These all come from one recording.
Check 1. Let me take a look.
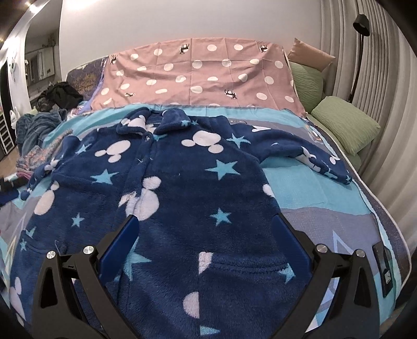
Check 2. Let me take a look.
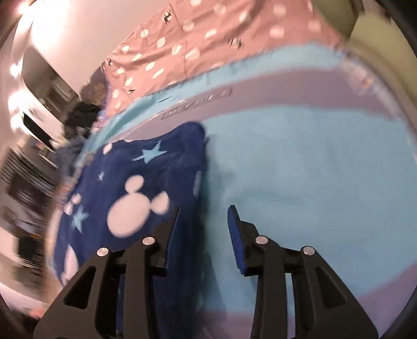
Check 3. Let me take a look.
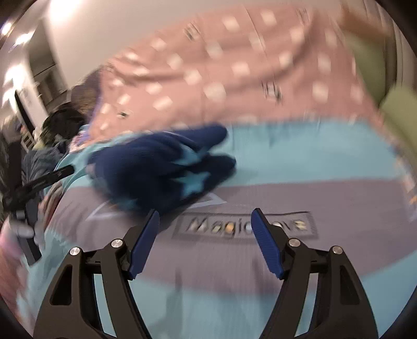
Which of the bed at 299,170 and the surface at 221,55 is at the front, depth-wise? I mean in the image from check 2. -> The bed at 299,170.
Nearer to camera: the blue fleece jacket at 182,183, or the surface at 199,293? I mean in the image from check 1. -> The surface at 199,293.
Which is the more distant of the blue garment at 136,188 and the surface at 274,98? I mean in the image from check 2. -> The surface at 274,98.
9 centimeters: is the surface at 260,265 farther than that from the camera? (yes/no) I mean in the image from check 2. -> No.
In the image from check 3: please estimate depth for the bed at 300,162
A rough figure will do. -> Roughly 28 centimeters.
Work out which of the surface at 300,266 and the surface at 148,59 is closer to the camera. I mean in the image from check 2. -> The surface at 300,266.
